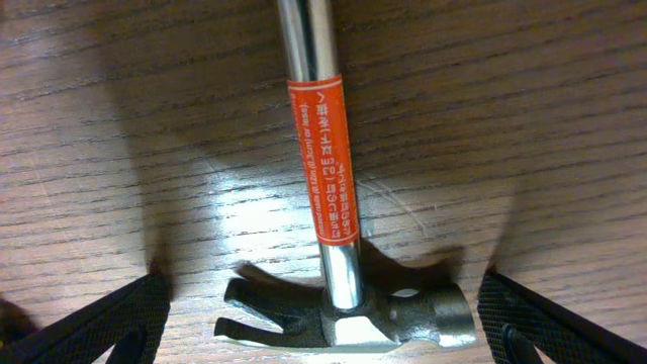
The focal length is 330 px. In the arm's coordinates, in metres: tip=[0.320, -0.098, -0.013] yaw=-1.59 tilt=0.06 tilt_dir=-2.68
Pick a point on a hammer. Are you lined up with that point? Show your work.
Hammer: at (345, 317)
Going straight down, the gripper lands at: (319, 301)
Offset right in the picture ≈ 0.006 m
Offset up in the picture ≈ 0.005 m, ignoring height (the point only appears below the landing spot because of the viewpoint)
Picture right, in the arm's axes = (cos(yaw), sin(yaw)) = (cos(-1.59), sin(-1.59)) = (-0.019, -1.000)
Picture up, in the arm's axes = (-sin(yaw), cos(yaw)) = (1.000, -0.019)
Move = offset right * picture right + offset up * picture up = 0.006 * (-0.019, -1.000) + 0.005 * (1.000, -0.019) = (0.005, -0.006) m
Target = tip + move = (0.320, -0.098) + (0.005, -0.006) = (0.325, -0.104) m
Distance to move = sqrt(0.005^2 + (-0.006)^2) = 0.008 m
Lined up (within 0.02 m)? 0.008 < 0.02, so yes
